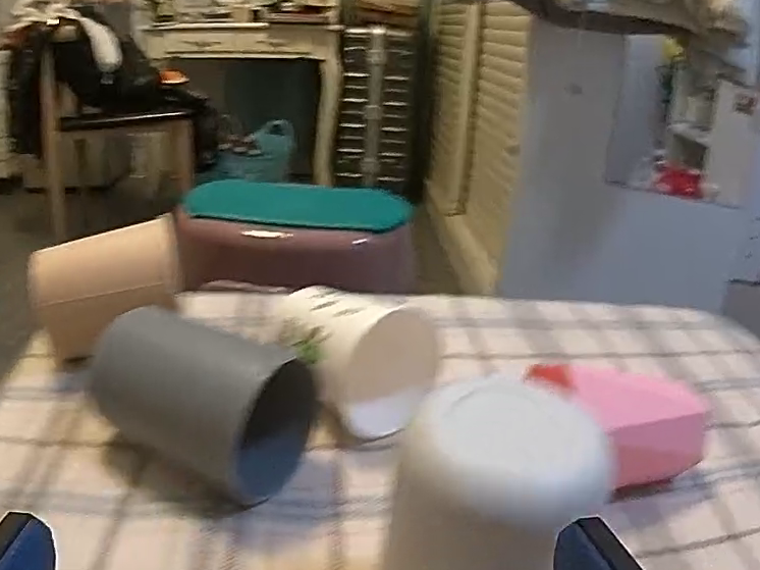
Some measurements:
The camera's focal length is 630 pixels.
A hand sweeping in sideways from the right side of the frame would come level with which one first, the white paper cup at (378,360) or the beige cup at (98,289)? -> The white paper cup
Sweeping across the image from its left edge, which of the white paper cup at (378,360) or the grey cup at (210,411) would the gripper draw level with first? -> The grey cup
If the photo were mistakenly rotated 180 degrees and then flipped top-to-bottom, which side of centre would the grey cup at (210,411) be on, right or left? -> Right
